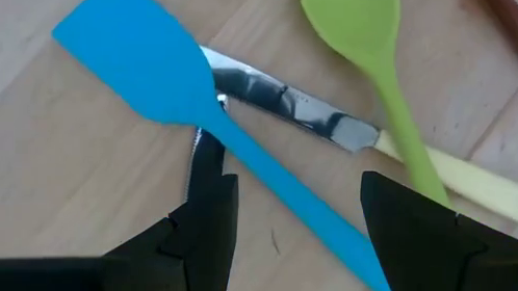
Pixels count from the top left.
Prompt: Knock the cream-handled knife at pixel (289,110) into the blue spatula at pixel (150,71): which way does the blue spatula at pixel (150,71) go on camera, right or left?
Options: right | left
Response: left

Prompt: If this photo were rotated 90 degrees counterclockwise, would the blue spatula at pixel (150,71) be below or above the cream-handled knife at pixel (289,110)?
Options: below | above
Response: below

